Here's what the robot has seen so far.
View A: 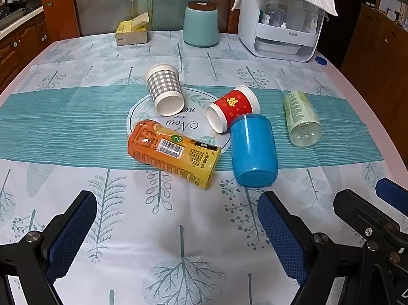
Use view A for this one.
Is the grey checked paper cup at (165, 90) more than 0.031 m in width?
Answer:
Yes
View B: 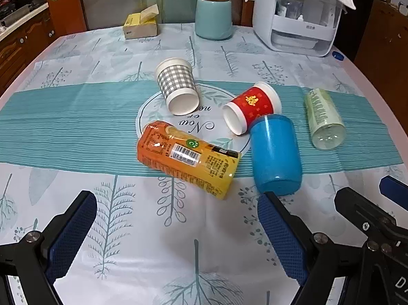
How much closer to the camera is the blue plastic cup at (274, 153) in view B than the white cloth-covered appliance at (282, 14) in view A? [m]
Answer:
0.24 m
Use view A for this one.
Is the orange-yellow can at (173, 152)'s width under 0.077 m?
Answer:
Yes
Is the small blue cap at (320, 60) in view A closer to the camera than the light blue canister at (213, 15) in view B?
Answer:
No
